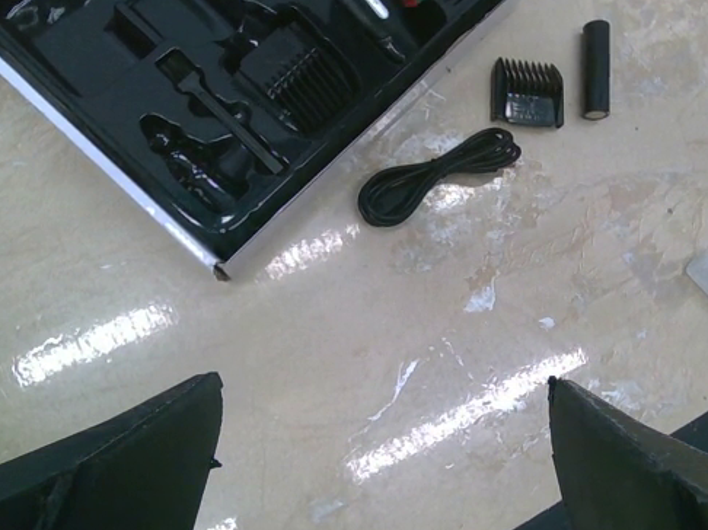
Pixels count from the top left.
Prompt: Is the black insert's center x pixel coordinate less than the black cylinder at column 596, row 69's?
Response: Yes

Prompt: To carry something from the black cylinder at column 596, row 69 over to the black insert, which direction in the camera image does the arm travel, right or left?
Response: Left

